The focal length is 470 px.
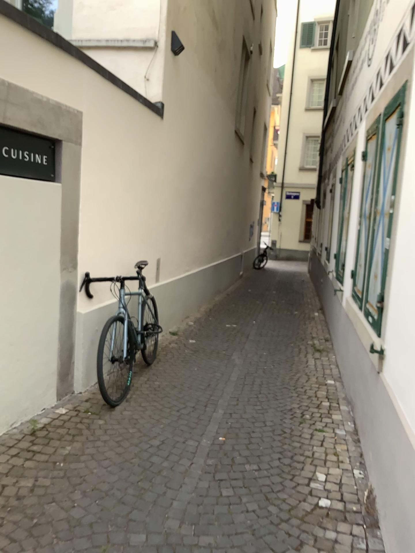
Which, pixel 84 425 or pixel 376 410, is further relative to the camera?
pixel 84 425

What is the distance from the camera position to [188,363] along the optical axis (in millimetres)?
4766

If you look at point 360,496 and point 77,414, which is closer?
point 360,496

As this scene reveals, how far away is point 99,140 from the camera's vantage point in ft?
12.2

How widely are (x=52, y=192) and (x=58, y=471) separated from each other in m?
1.75

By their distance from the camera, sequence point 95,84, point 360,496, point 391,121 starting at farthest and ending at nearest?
point 95,84 → point 391,121 → point 360,496

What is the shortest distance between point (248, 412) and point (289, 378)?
37.2 inches

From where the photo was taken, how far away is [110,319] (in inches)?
154

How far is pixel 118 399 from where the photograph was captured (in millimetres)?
3598

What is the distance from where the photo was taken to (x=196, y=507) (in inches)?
93.9

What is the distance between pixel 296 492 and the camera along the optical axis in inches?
99.7

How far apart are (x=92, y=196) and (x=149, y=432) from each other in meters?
1.82

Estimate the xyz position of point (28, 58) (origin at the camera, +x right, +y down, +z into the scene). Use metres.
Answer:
(-1.07, -1.29, 2.76)

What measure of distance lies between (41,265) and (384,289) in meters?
2.17

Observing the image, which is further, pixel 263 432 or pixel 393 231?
pixel 263 432

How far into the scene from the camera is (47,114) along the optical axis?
3027mm

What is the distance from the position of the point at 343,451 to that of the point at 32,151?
276 cm

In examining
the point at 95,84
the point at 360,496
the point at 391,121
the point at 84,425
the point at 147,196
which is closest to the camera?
the point at 360,496

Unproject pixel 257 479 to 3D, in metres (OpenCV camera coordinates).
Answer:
(0.28, 1.17, 2.67)

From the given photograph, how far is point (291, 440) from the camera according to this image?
10.3 feet

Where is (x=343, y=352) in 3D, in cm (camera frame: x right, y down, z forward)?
(127, 72, 436)

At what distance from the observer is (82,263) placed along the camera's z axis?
3.57 metres

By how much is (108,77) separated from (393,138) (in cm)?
229
